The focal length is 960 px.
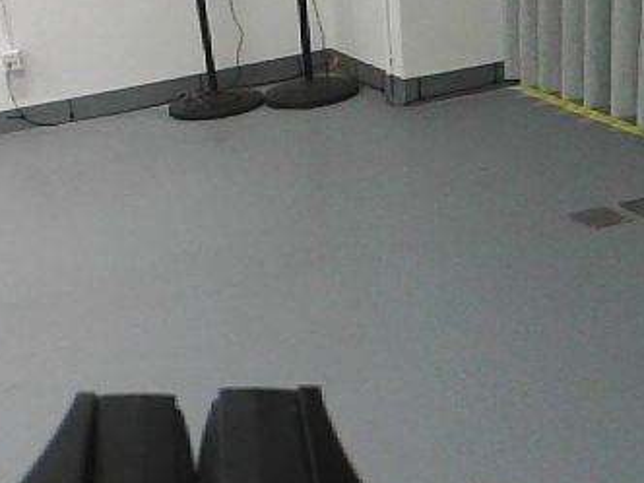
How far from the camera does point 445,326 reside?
6.913ft

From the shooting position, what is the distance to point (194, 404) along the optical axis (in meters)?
1.85

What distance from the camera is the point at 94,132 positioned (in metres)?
3.85

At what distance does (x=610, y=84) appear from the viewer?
323.6 centimetres

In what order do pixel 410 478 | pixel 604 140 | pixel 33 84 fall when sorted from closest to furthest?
pixel 410 478 < pixel 604 140 < pixel 33 84

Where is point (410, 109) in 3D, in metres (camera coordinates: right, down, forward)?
(0.326, -0.495, 3.651)

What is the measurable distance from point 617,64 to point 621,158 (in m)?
0.35

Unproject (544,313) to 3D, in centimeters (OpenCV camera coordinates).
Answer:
(46.6, 15.2, 213.0)

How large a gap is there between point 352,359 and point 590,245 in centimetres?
75.4

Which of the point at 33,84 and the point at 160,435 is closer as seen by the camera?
the point at 160,435

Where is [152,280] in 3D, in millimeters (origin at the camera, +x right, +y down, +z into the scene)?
(-439, 103, 2451)

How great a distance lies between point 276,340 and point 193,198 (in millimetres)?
1005

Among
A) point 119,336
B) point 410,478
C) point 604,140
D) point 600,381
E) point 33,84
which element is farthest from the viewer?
point 33,84

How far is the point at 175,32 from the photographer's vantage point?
4.08 metres

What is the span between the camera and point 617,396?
1.83m

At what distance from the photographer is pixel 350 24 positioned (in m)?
4.07

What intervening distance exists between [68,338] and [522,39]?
216.3 cm

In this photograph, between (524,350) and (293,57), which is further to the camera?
(293,57)

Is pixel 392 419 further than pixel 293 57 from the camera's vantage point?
No

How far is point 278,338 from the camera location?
2.12 meters

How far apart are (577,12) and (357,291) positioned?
1.50 m

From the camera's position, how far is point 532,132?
325.3cm

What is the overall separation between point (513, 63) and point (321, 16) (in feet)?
3.14
